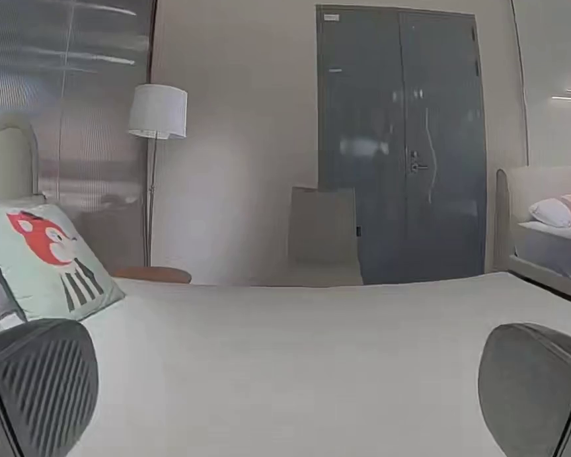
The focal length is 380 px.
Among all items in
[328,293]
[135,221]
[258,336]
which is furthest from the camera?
[135,221]

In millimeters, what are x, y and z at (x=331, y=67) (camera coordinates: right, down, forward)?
(366, -1262, 2764)

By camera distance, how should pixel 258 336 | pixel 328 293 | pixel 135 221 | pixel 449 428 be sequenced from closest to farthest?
pixel 449 428 < pixel 258 336 < pixel 328 293 < pixel 135 221

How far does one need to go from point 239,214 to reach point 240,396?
225.5 centimetres

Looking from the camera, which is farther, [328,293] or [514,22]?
[514,22]

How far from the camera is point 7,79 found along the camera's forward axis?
3.914ft

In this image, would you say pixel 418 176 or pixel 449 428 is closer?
pixel 449 428

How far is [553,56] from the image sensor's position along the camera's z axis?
2687mm

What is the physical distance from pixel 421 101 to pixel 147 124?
2.111 metres

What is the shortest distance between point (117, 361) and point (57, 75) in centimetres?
152.0

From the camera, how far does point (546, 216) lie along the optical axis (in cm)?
243.2

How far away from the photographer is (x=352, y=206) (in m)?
2.059

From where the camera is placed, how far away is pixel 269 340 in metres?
0.939

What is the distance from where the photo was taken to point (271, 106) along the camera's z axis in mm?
2797

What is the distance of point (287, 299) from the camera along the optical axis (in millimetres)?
1251

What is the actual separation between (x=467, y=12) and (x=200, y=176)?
272.2cm

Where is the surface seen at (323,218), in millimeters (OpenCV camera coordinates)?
(209, -52, 2070)

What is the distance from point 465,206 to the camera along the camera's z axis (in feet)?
9.591

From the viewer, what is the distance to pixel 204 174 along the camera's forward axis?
2.835m

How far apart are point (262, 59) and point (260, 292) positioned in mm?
2106

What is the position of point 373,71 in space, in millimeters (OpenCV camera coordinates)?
(715, -1239, 2769)

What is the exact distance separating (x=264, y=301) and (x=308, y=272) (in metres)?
0.690
